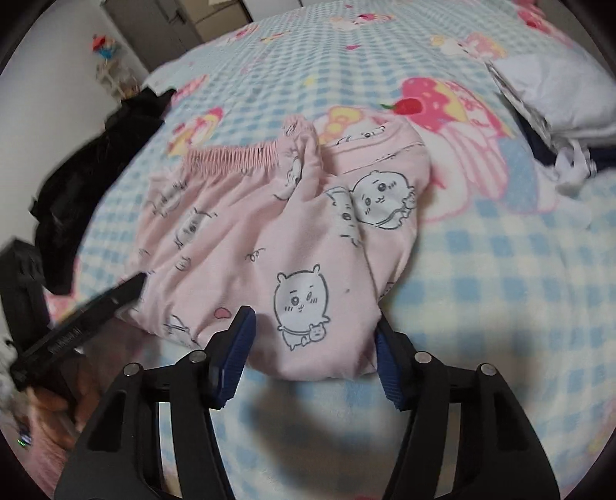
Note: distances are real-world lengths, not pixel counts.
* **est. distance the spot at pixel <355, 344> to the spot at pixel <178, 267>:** 12 centimetres
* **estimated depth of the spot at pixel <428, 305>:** 10 centimetres
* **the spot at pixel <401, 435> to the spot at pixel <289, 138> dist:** 20 centimetres
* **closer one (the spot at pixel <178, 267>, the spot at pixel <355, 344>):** The spot at pixel <355, 344>
